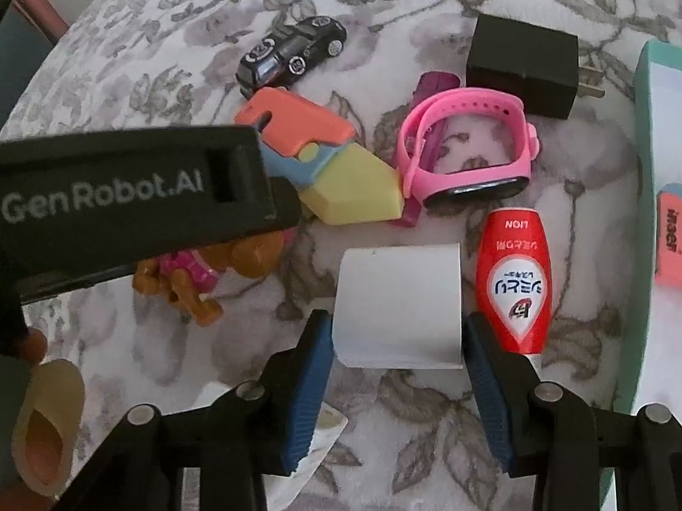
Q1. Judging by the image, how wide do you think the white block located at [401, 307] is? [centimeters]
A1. About 4.2 centimeters, judging by the image.

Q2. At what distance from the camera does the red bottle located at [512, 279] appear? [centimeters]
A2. It's 12.4 centimeters away.

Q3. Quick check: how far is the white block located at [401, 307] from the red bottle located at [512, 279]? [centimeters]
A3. 3.9 centimeters or so.

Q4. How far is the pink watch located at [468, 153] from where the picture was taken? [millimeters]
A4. Roughly 169 millimeters.

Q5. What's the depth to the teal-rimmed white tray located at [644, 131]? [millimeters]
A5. Approximately 131 millimeters.

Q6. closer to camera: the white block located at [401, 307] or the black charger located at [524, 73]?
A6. The white block sits closer.

